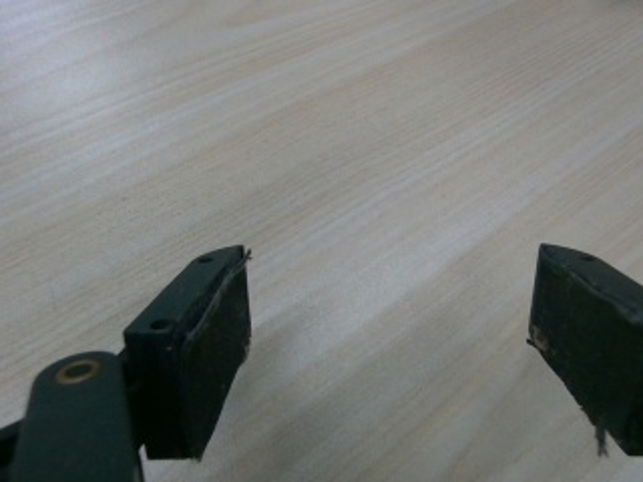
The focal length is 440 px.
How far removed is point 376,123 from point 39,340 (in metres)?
0.122

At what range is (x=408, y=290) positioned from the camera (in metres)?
0.127

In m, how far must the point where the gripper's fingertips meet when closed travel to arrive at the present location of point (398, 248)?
0.023

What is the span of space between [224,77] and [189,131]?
2.8 cm

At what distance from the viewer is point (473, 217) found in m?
0.139

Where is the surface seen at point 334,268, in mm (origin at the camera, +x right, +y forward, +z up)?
(4, 130, -8)

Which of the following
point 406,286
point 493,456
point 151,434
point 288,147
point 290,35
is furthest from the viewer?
point 290,35

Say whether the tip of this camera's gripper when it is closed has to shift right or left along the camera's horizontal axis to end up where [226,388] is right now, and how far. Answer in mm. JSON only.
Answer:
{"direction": "left", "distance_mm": 37}

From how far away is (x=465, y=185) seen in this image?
0.145m

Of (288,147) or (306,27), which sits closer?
(288,147)

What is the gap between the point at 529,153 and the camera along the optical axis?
152 millimetres

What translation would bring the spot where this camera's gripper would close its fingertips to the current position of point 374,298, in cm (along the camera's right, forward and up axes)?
(-0.4, 1.4, -0.9)

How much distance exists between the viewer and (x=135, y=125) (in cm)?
15.5

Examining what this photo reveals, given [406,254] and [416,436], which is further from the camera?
[406,254]

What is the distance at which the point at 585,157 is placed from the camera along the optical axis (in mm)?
152

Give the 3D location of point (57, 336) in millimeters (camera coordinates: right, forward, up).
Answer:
(-69, 120, -25)

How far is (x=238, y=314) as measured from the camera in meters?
0.091

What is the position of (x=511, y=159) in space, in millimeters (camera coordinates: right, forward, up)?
(68, 151, 29)

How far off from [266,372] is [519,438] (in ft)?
0.222

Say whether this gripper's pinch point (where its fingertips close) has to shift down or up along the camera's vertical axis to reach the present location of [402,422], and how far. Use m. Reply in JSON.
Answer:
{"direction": "down", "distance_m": 0.039}

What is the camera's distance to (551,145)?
0.506 ft

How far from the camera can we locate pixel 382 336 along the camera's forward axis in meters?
0.121

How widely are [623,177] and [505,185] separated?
0.046m

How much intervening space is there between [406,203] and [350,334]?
4.8 centimetres

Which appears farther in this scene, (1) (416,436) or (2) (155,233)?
(2) (155,233)

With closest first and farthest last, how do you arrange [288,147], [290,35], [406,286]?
[406,286]
[288,147]
[290,35]
